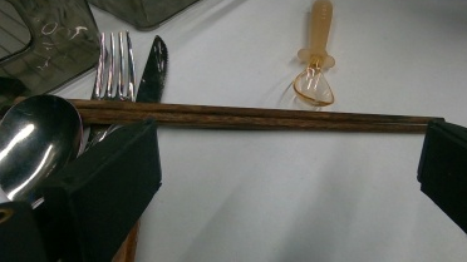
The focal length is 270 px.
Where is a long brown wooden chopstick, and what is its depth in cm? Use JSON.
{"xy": [101, 112], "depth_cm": 14.4}
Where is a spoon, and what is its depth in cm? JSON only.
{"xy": [40, 127], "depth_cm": 12.7}
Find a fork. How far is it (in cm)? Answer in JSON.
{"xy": [112, 89], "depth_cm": 16.4}
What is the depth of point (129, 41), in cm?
17.7
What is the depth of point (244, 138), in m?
0.156
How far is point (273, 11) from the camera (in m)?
0.244
